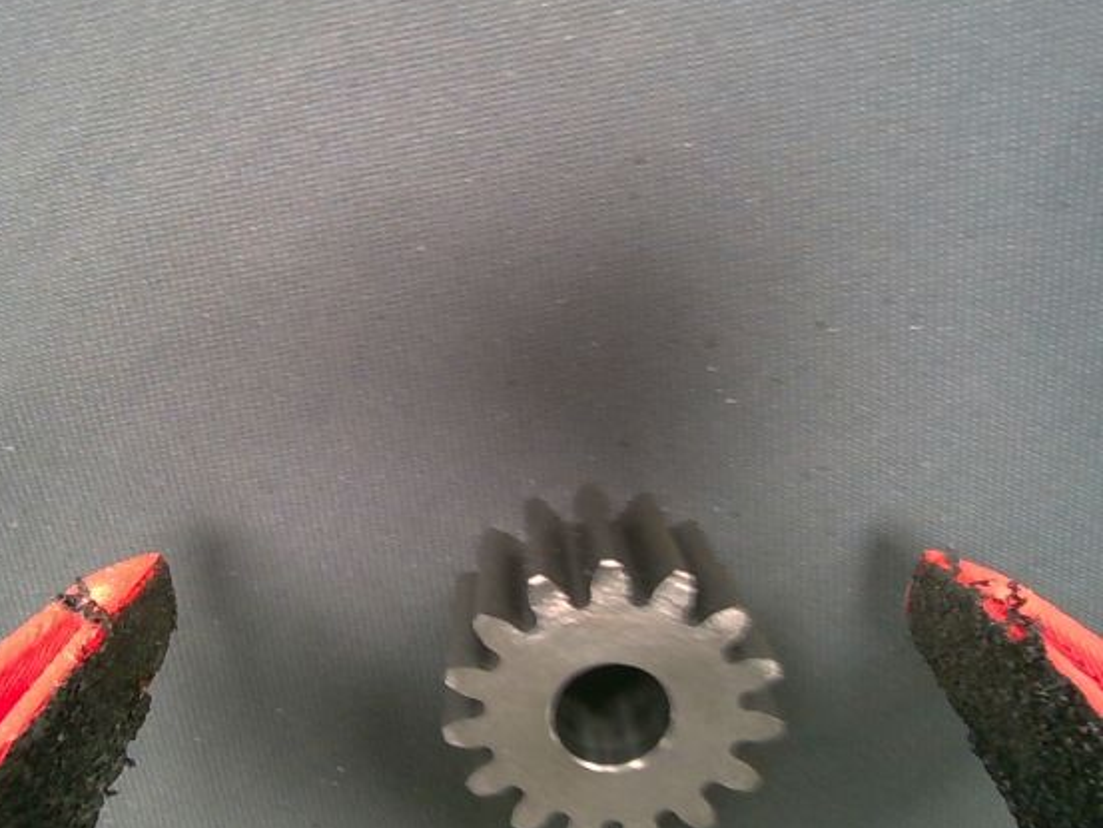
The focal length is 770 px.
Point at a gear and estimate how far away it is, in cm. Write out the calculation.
Position in the image: (605, 727)
Edge pixels: (512, 537), (676, 815)
Size in the image = sqrt((676 - 512)^2 + (815 - 537)^2) = 323 px
Physical size: about 4.3 cm
Distance from the camera = focal length * physical size / size in the image = 770 * 4.3 / 323 = 10.3 cm
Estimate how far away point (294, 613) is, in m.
0.122
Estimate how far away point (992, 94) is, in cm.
10.1
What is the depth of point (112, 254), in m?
0.108
